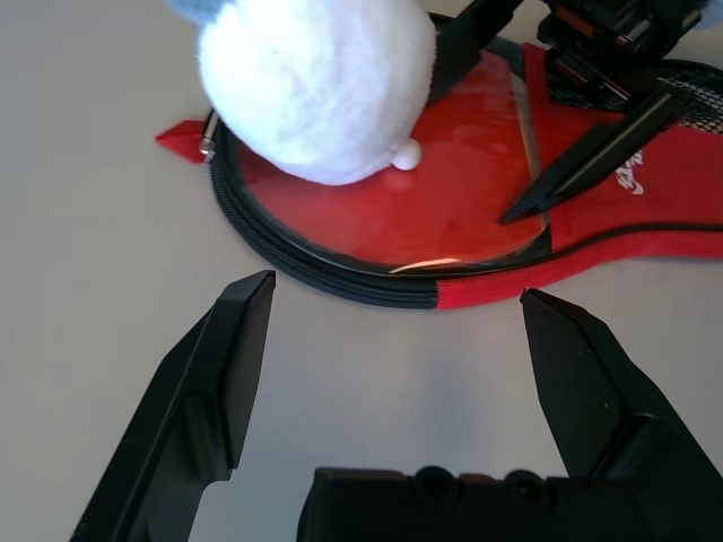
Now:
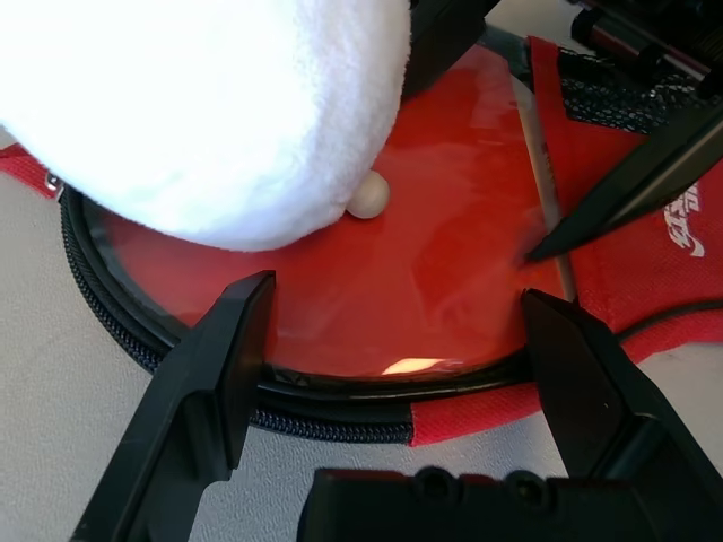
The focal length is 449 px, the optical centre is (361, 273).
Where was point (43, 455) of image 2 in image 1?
hidden
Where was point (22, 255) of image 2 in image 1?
[187, 208]
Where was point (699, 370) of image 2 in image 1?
[643, 279]
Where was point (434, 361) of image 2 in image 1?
[456, 266]
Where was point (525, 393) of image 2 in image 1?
[516, 285]
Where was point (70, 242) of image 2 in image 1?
[222, 196]
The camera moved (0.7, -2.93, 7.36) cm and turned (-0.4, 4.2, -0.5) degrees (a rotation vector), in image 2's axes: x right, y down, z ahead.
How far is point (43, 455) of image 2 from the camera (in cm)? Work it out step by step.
Same point in image 1: hidden, so can't triangulate
Depth ~ 11.9 cm
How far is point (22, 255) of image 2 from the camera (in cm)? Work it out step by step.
Same point in image 1: (187, 208)
Lens distortion: small
Without the rotation = (187, 208) rotated by (0.4, -4.2, 0.5) degrees = (148, 201)
Shift in x = 148 - 22 = 126 px
Pixels from centre = 148 - 361 = -213 px
Depth = (focal length * move right - pixels from centre * move ahead) / shift = (449 * 0.7 - (-213) * 7.36) / 126 = (314.3 - (-1567.68)) / 126 = 1881.98 / 126 = 14.9 cm
